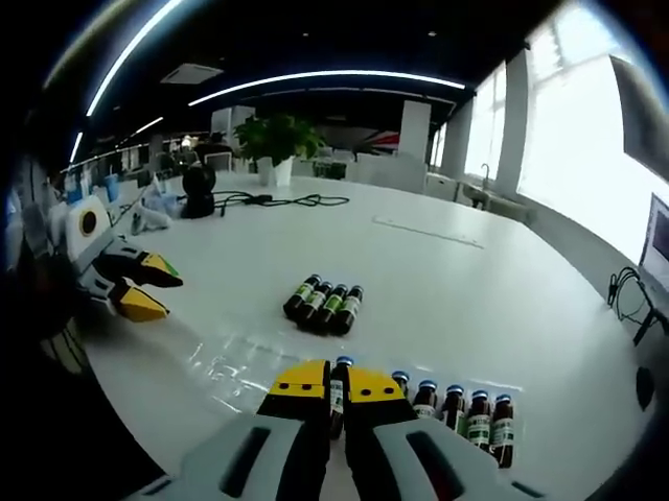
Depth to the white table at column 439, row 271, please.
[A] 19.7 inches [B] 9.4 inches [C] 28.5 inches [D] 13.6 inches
[D]

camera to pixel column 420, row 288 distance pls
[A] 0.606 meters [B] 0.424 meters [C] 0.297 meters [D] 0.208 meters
[C]

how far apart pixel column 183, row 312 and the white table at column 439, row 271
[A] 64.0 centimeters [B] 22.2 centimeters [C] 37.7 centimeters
[C]

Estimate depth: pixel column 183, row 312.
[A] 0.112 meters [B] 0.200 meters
[B]

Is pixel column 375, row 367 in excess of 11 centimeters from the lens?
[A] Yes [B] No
[A]

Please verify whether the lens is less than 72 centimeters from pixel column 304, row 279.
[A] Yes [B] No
[A]

